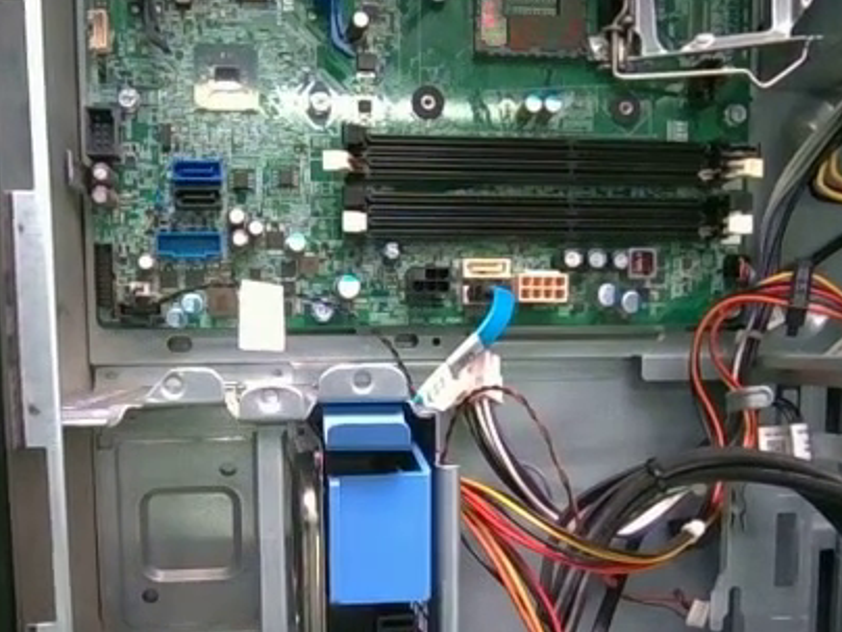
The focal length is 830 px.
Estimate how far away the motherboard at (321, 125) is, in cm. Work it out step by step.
Physical size ~ 24.4 cm
Edge pixels: (84, 125), (747, 125)
Apparent size = 747 - 84 = 663 px
Distance = focal length * physical size / apparent size = 830 * 24.4 / 663 = 30.5 cm
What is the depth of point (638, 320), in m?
0.315
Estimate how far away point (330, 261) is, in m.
0.297
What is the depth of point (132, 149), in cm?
28.6
